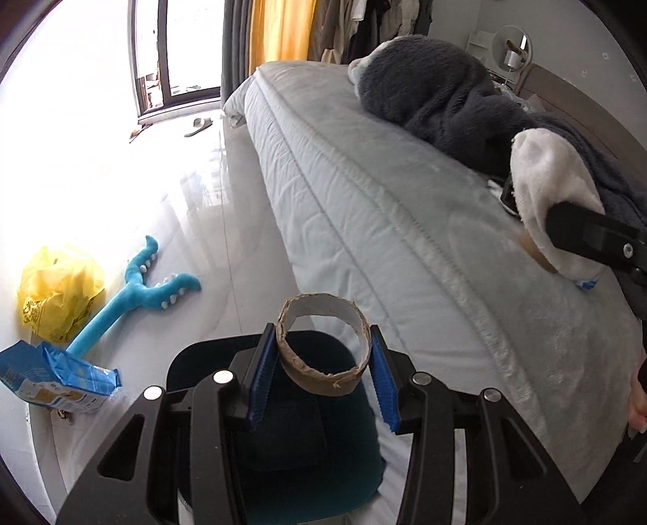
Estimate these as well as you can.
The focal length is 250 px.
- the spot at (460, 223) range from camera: 7.2 inches
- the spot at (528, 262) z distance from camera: 6.2 inches
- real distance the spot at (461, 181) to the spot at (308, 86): 15.9 inches
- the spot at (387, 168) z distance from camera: 9.1 inches
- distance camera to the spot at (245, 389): 2.9 inches
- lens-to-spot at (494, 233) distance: 6.9 inches
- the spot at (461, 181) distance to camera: 8.9 inches
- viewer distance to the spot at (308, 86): 17.0 inches
